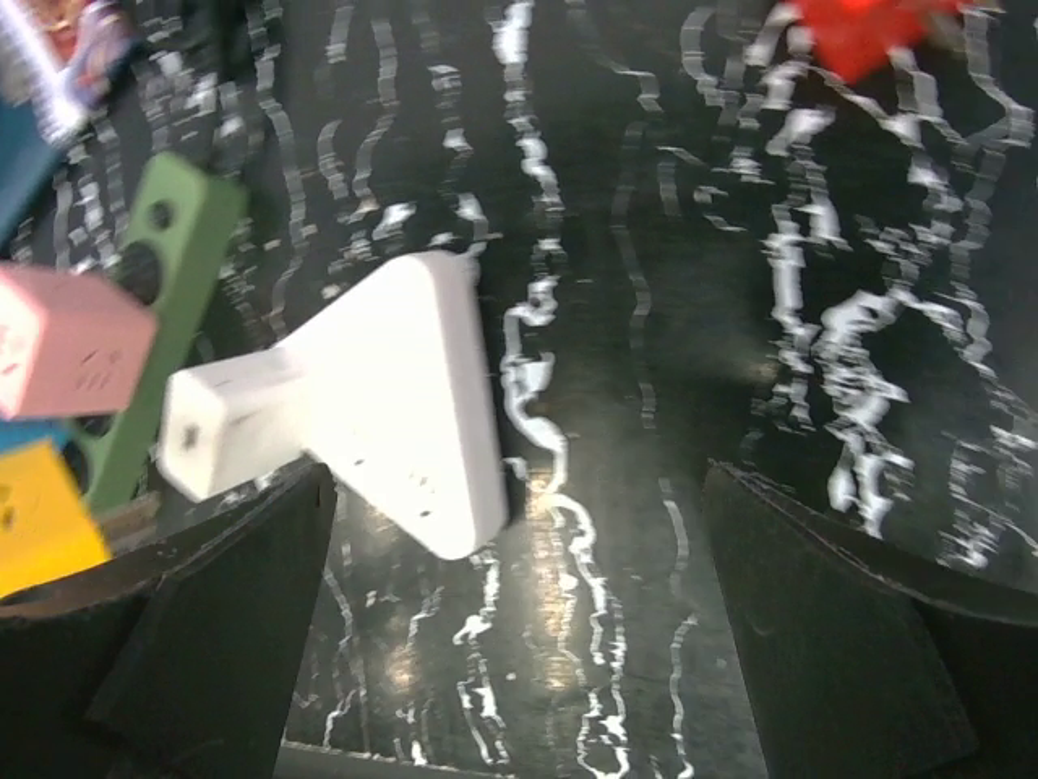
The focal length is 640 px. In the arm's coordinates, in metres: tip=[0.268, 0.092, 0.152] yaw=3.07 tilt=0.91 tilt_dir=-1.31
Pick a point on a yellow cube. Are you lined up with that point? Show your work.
Yellow cube: pixel (52, 539)
Spot straight below the gripper: (649, 432)
Gap right in the image ≈ -0.131 m
Gap up in the image ≈ -0.020 m
Image right, in the arm's axes = (cos(yaw), sin(yaw)) = (cos(3.07), sin(3.07)) = (-0.997, 0.072)
Image up, in the arm's axes = (-sin(yaw), cos(yaw)) = (-0.072, -0.997)
Move = gap right × image right + gap up × image up = -0.131 × (-0.997, 0.072) + (-0.020) × (-0.072, -0.997) = (0.132, 0.011) m
Target = tip + move = (0.268, 0.092) + (0.132, 0.011) = (0.400, 0.103) m
Length of the move = √(0.132² + 0.011²) = 0.132 m
Lined up (within 0.02 m)? 0.132 ≥ 0.02, so no
